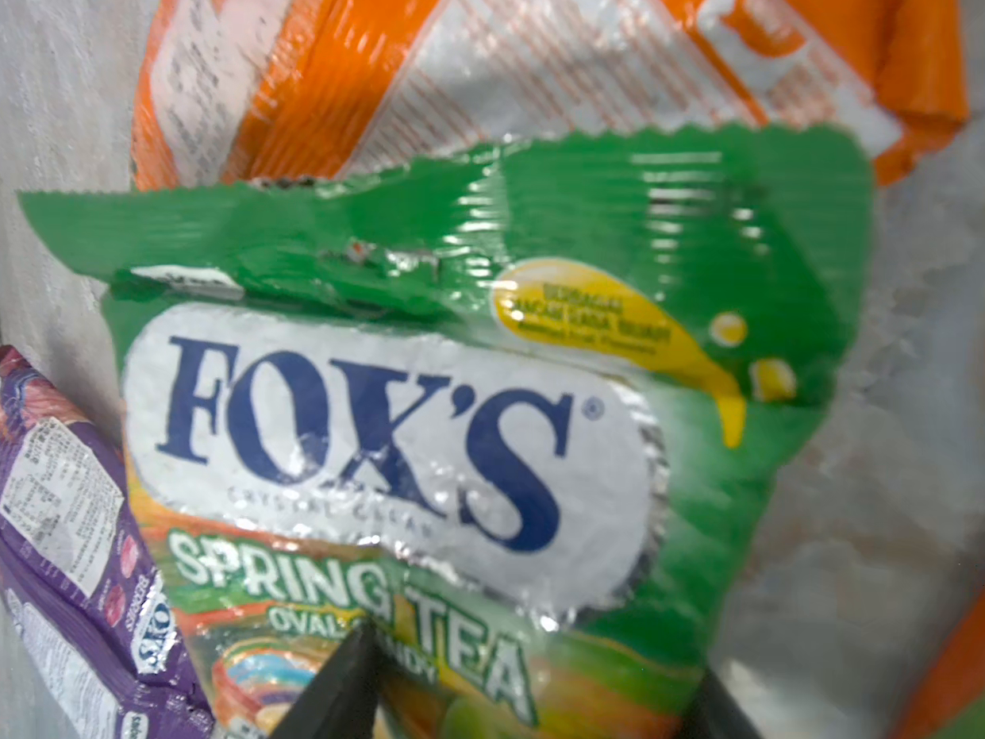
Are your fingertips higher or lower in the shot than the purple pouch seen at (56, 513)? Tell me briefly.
In the shot, the fingertips appear lower than the purple pouch seen at (56, 513).

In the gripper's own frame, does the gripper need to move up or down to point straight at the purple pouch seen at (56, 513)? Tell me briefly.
Go down.

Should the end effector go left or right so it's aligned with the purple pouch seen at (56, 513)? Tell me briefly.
From what I can see, left.

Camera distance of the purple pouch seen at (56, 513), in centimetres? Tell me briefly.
The purple pouch seen at (56, 513) sits about 22.1 centimeters away.

